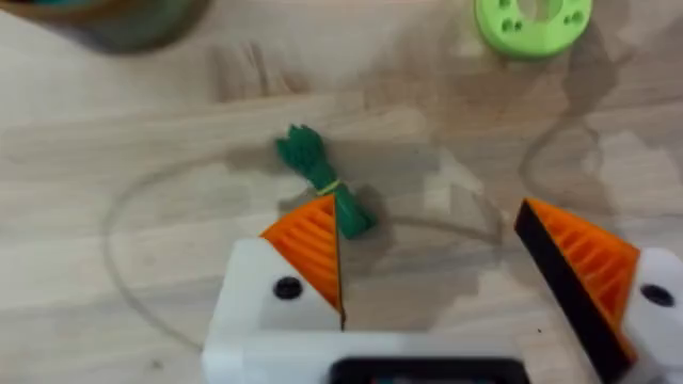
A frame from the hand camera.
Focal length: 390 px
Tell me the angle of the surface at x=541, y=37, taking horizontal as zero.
about 0°
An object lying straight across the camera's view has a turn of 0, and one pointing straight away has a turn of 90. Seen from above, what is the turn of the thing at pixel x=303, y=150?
about 51°
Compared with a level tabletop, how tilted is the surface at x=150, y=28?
about 83°
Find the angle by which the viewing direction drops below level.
about 85°
